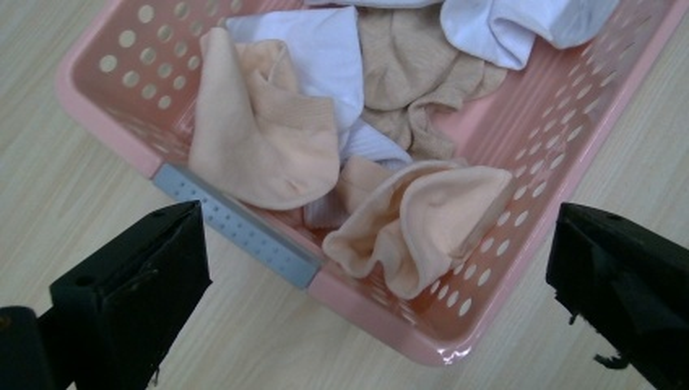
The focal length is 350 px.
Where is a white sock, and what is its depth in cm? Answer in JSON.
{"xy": [522, 25], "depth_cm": 21.1}
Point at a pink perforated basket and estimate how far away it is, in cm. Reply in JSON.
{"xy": [104, 106], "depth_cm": 16.2}
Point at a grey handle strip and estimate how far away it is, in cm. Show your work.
Position in the image: (236, 228)
Edge pixels: (157, 171), (313, 275)
Span in the image = sqrt((313 - 157)^2 + (275 - 171)^2) = 187 px
Actual span: about 7.9 cm
Depth = focal length * actual span / span in the image = 350 * 7.9 / 187 = 14.8 cm
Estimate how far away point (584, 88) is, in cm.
17.7
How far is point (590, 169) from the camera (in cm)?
22.4
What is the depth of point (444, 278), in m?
0.191
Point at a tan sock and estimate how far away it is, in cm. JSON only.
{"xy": [415, 83], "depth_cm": 21.0}
